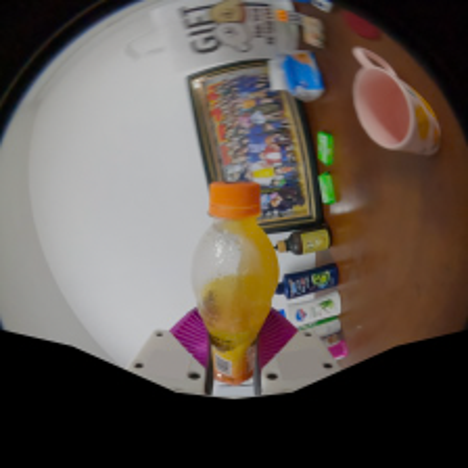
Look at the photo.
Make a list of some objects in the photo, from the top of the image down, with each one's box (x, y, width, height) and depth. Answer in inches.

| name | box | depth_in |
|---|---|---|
| framed group photo | [188, 61, 134, 171] | 19.8 |
| small green box | [318, 132, 16, 33] | 14.4 |
| small green box | [318, 171, 18, 34] | 17.2 |
| brown glass bottle | [276, 226, 54, 29] | 19.7 |
| dark blue bottle | [276, 263, 62, 36] | 18.9 |

